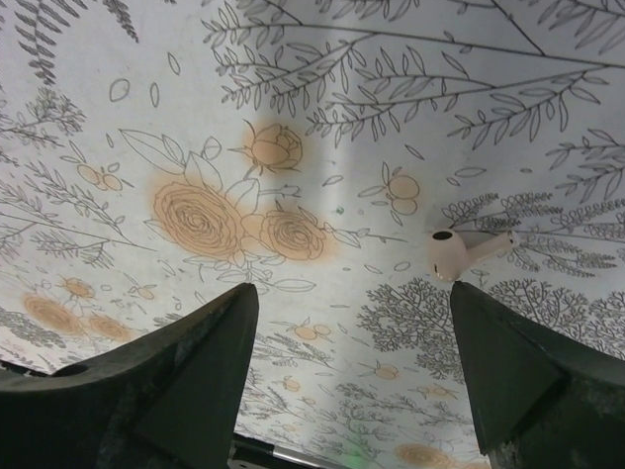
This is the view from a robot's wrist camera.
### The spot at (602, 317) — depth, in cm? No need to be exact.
~15 centimeters

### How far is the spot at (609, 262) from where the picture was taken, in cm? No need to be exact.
~13 centimeters

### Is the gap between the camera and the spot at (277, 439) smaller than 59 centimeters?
Yes

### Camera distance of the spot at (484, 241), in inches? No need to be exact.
~6 inches

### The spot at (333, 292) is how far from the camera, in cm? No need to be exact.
~19 centimeters

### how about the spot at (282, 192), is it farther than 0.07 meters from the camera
Yes

